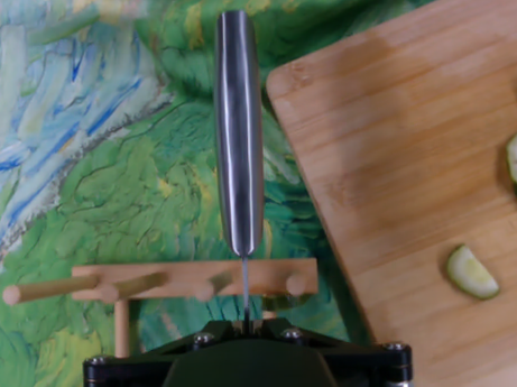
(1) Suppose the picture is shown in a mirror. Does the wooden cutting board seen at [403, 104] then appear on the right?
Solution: No
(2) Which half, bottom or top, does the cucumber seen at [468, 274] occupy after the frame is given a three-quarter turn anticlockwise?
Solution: Bottom
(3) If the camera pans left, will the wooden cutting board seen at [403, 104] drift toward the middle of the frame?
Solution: No
